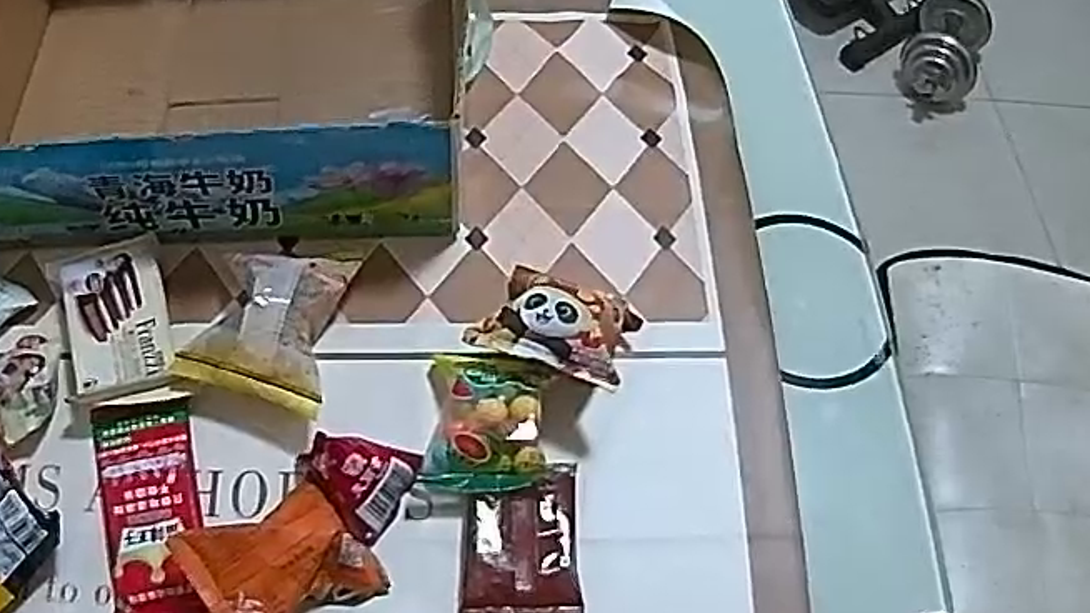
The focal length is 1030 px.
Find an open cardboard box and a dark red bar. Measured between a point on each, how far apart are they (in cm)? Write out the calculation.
Open cardboard box: at (204, 49), depth: about 72.8 cm
Dark red bar: at (524, 548), depth: about 54.6 cm
Difference across the image: about 39.2 cm
Depth difference = 72.8 - 54.6 = 18.2 cm
Straight-line distance = sqrt(difference across the image^2 + depth difference^2) = sqrt(39.2^2 + 18.2^2) = 43.2 cm
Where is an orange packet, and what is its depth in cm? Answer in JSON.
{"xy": [270, 573], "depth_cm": 50.4}
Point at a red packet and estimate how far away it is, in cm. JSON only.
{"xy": [149, 523], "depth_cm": 55.5}
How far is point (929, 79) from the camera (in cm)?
160.4
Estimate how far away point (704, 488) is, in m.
0.562
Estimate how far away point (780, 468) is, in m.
0.568
